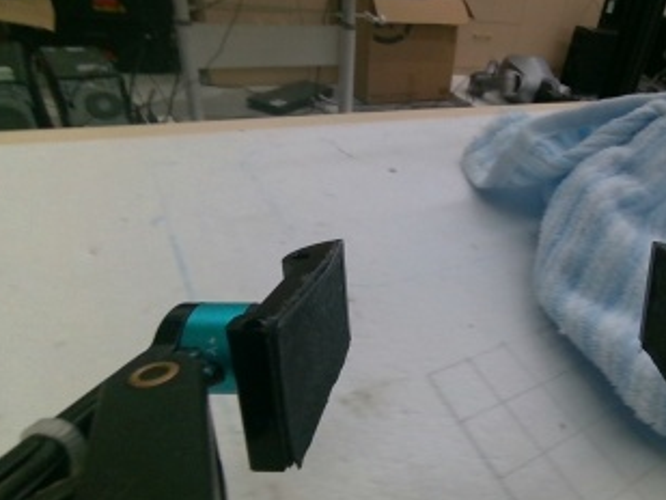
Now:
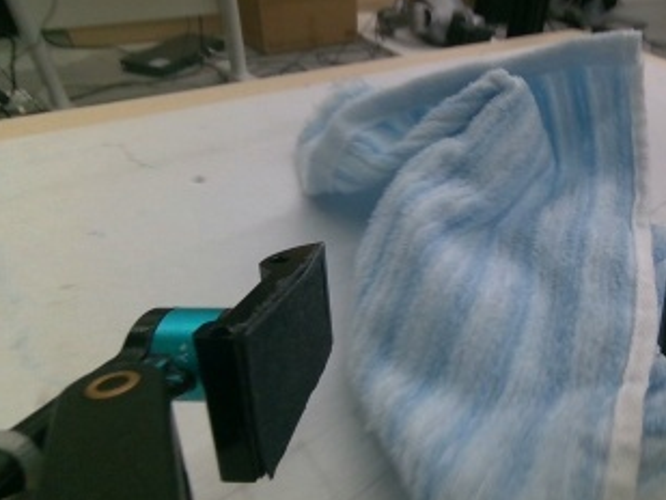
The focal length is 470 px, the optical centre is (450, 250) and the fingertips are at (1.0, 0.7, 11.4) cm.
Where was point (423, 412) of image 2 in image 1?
[606, 324]
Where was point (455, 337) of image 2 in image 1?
[630, 276]
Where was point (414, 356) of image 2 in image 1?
[597, 288]
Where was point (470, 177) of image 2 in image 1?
[635, 174]
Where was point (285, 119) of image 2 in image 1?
[448, 137]
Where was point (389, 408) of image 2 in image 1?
[582, 315]
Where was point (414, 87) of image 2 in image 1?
[587, 109]
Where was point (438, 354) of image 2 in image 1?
[616, 287]
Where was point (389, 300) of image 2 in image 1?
[578, 248]
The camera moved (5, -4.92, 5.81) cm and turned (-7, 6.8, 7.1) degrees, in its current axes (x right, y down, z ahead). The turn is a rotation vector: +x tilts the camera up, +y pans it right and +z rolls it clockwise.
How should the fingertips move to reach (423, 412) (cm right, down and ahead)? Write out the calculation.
Same point in image 1: (606, 324)
Lens distortion: small
Without the rotation = (606, 324) rotated by (7, -6.8, -7.1) degrees = (549, 249)
Parallax in y = 249 - 412 = -163 px
Pixels from centre = 249 - 250 = -1 px
Depth = (focal length * move down - pixels from centre * move ahead) / parallax = (470 * (-4.92) - (-1) * 5.81) / (-163) = (-2312.4 - (-5.81)) / (-163) = -2306.59 / (-163) = 14.2 cm
Right of the camera = (x - centre x) * depth / focal length = (423 - 450) * 14.2 / 470 = -0.8 cm
Down from the camera = (y - centre y) * depth / focal length = (412 - 250) * 14.2 / 470 = 4.9 cm
Offset = (right, down, depth) - fingertips = (-0.8, 4.9, 14.2) - (1.0, 0.7, 11.4) = (-1.8, 4.2, 2.8) cm
Would the fingertips close on that exact spot? no
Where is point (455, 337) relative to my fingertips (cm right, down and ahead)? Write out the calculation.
Same point in image 1: (630, 276)
Lens distortion: small
Without the rotation = (630, 276) rotated by (7, -6.8, -7.1) degrees = (567, 200)
Parallax in y = 200 - 337 = -137 px
Pixels from centre = 200 - 250 = -50 px
Depth = (focal length * move down - pixels from centre * move ahead) / parallax = (470 * (-4.92) - (-50) * 5.81) / (-137) = (-2312.4 - (-290.5)) / (-137) = -2021.9 / (-137) = 14.8 cm
Right of the camera = (x - centre x) * depth / focal length = (455 - 450) * 14.8 / 470 = 0.2 cm
Down from the camera = (y - centre y) * depth / focal length = (337 - 250) * 14.8 / 470 = 2.7 cm
Offset = (right, down, depth) - fingertips = (0.2, 2.7, 14.8) - (1.0, 0.7, 11.4) = (-0.8, 2.0, 3.4) cm
Would the fingertips close on that exact spot? no
